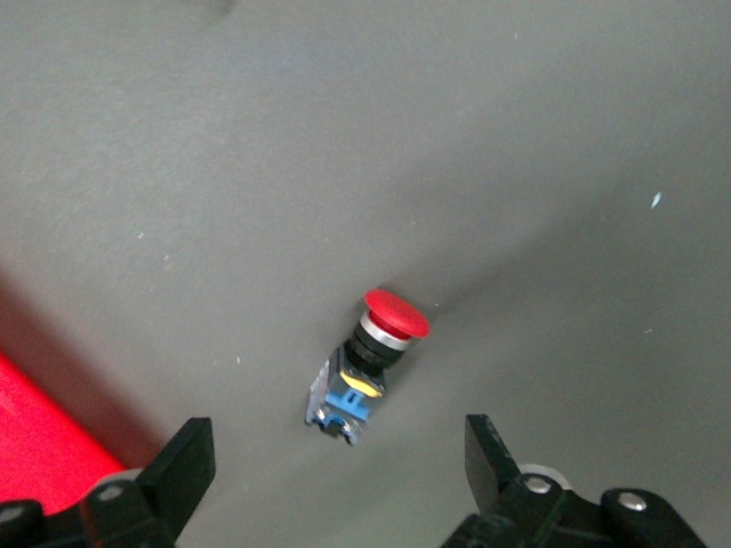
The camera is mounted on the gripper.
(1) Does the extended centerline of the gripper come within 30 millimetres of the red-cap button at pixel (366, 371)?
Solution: yes
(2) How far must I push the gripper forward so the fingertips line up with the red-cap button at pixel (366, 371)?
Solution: 0.073 metres
